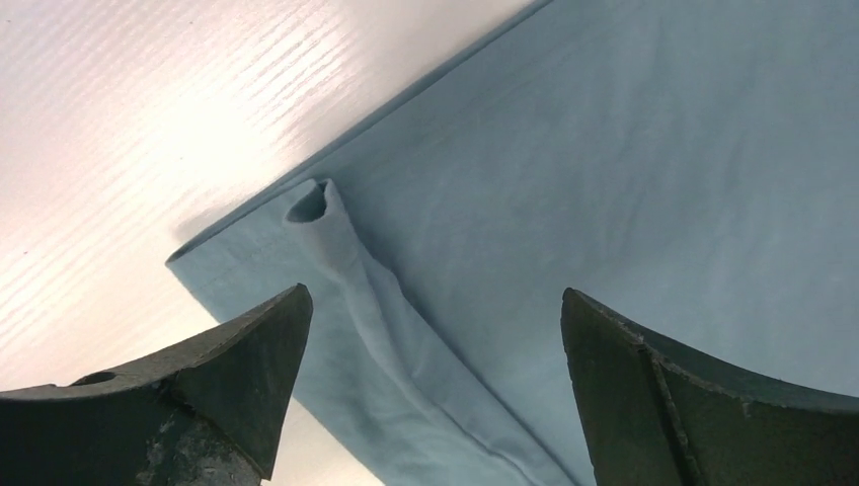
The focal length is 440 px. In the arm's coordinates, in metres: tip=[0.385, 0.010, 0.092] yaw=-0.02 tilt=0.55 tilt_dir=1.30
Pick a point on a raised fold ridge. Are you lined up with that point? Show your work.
Raised fold ridge: pixel (348, 274)
Spot straight below the gripper: (410, 227)
Error right in the picture ≈ -0.032 m
Error up in the picture ≈ -0.022 m
Picture right, in the arm's axes = (cos(yaw), sin(yaw)) = (cos(-0.02), sin(-0.02)) = (1.000, -0.020)
Picture up, in the arm's axes = (-sin(yaw), cos(yaw)) = (0.020, 1.000)
Move = error right * picture right + error up * picture up = -0.032 * (1.000, -0.020) + (-0.022) * (0.020, 1.000) = (-0.032, -0.021) m
Goal = tip + move = (0.385, 0.010) + (-0.032, -0.021) = (0.353, -0.011) m
Length of the move = sqrt((-0.032)^2 + (-0.021)^2) = 0.038 m
Lined up (within 0.02 m)? 0.038 >= 0.02, so no
